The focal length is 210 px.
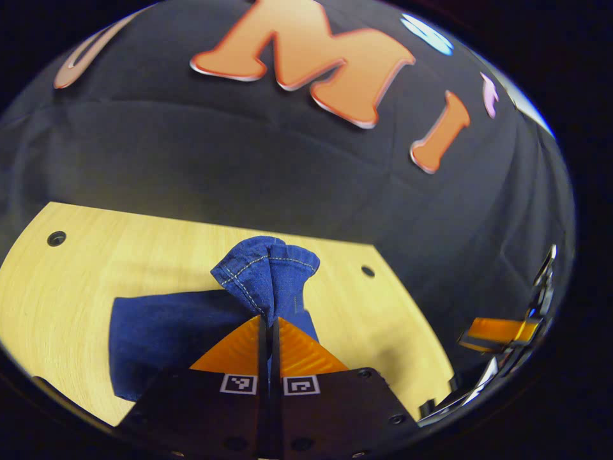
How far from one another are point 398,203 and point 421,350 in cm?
52.2

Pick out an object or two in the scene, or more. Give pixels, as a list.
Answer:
- light wooden table (71,280)

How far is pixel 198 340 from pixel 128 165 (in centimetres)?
43.8

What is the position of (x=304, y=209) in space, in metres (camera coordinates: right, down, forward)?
(-0.005, -0.063, 0.564)

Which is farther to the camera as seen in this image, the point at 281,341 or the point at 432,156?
the point at 432,156

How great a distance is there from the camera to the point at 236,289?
0.464 ft

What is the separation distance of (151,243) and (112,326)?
25.5 cm

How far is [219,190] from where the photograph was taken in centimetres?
44.1

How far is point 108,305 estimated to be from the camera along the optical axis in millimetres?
208

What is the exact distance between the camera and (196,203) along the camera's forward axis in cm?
44.8

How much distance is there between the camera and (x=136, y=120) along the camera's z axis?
0.797 ft

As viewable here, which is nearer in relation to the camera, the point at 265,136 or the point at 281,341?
the point at 281,341

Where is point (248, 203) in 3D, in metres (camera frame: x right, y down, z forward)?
(-0.144, -0.077, 0.496)

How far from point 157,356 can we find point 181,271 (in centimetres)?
22.4

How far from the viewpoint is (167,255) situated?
0.376m

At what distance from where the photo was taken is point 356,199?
58.4cm

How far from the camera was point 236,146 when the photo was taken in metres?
0.374

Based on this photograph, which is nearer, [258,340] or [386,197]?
[258,340]
